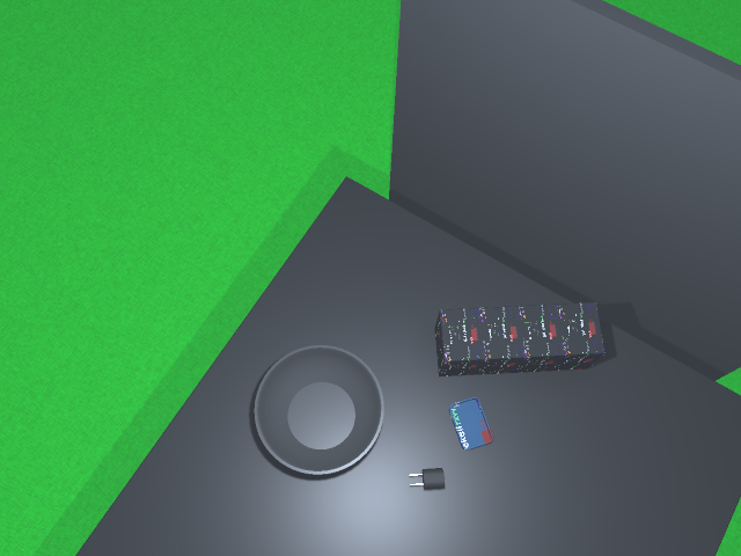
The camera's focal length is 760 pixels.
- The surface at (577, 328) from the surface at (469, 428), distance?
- 20.4 centimetres
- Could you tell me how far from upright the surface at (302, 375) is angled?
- 52 deg
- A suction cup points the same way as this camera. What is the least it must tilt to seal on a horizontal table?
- 21 deg
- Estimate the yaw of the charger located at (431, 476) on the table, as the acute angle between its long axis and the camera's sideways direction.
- 4 deg
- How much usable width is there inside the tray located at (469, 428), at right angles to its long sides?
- 4.2 centimetres
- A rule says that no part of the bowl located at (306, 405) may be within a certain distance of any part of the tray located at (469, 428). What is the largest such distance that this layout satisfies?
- 10.0 centimetres
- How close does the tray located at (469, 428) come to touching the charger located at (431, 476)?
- 4.1 centimetres
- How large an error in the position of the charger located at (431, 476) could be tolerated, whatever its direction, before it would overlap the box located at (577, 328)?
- 13.0 centimetres
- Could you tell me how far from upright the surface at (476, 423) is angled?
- 90 deg
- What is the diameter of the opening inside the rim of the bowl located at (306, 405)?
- 16.7 centimetres
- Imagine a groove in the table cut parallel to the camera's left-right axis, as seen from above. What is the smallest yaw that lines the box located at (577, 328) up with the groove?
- 3 deg
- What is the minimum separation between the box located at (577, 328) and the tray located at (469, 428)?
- 3.4 centimetres
